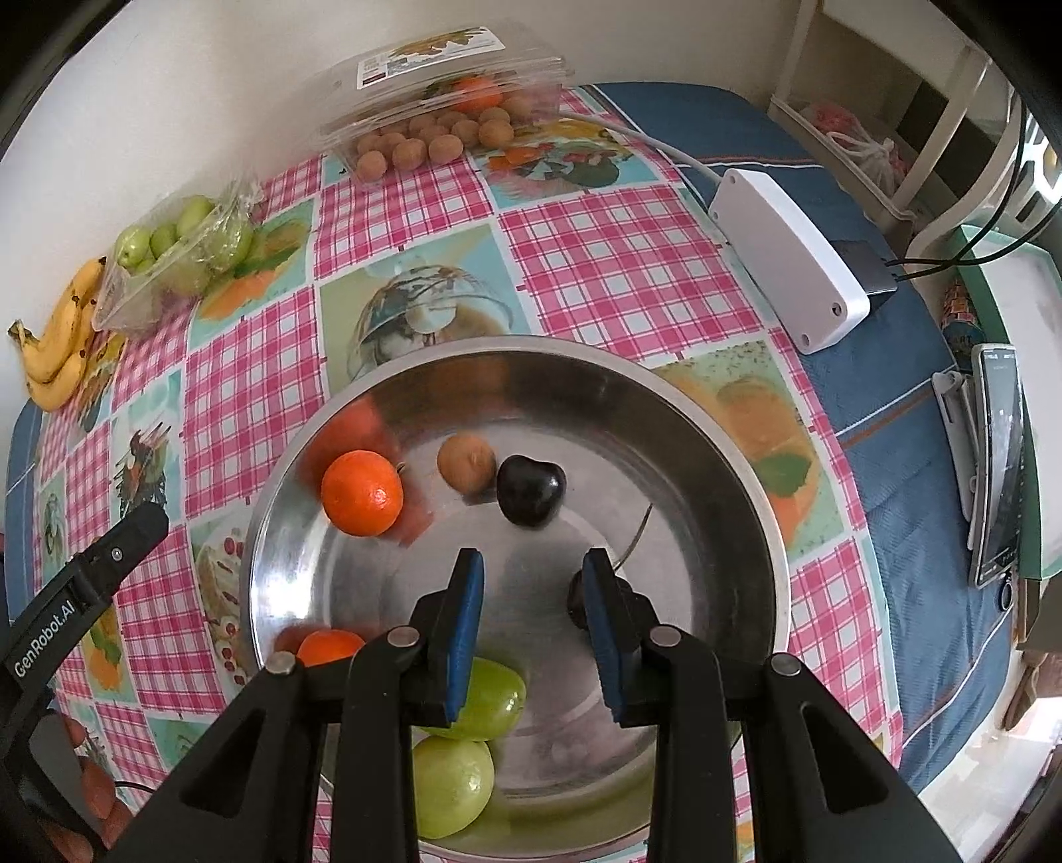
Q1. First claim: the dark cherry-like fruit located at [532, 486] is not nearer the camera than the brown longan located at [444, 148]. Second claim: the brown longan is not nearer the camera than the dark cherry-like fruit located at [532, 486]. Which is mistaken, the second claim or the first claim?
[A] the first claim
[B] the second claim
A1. A

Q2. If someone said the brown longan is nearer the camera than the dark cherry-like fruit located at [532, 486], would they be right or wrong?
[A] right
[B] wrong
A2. B

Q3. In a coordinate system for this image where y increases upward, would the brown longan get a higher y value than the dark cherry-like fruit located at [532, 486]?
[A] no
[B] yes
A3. B

